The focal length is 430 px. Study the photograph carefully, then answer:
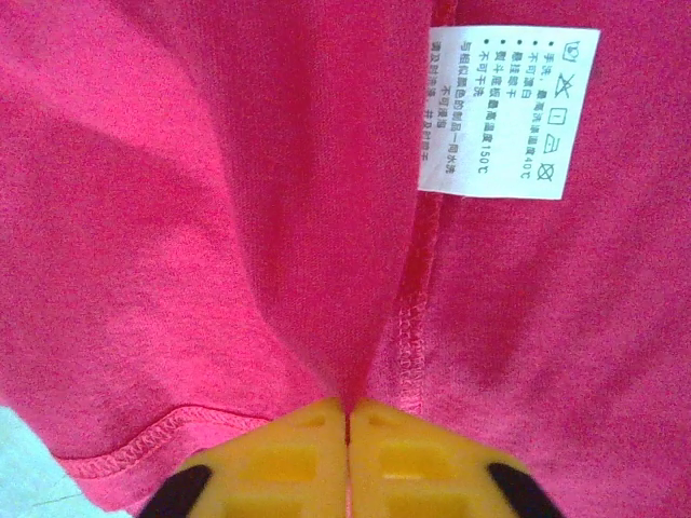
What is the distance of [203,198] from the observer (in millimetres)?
108

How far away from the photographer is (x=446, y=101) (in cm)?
8.4

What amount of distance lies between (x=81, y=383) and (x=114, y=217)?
5.1 centimetres

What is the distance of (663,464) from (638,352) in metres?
0.04

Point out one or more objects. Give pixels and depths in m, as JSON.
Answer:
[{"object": "t-shirt", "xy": [216, 194], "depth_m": 0.106}, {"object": "white care tag", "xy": [507, 113], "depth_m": 0.082}]

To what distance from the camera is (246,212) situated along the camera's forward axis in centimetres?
9.5

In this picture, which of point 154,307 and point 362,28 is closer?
point 362,28

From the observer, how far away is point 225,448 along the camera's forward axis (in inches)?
2.72

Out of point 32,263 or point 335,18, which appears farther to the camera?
point 32,263

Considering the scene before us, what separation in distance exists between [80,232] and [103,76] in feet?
0.14

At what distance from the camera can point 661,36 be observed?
72 millimetres

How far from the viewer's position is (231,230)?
4.27 inches

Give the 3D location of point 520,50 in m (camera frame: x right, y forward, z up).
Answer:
(0.033, 0.077, 0.039)

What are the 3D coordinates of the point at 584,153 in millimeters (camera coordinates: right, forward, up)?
(48, 82, 21)

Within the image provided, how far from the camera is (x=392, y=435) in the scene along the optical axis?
72 millimetres

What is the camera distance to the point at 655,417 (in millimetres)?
101

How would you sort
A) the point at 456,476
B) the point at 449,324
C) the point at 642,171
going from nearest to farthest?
the point at 456,476 < the point at 642,171 < the point at 449,324

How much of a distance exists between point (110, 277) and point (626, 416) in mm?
139
